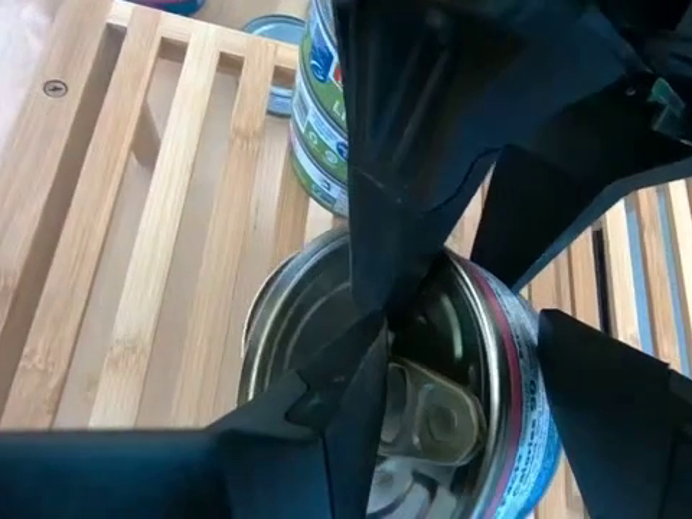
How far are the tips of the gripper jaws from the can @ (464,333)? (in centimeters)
About 0.6 centimeters.
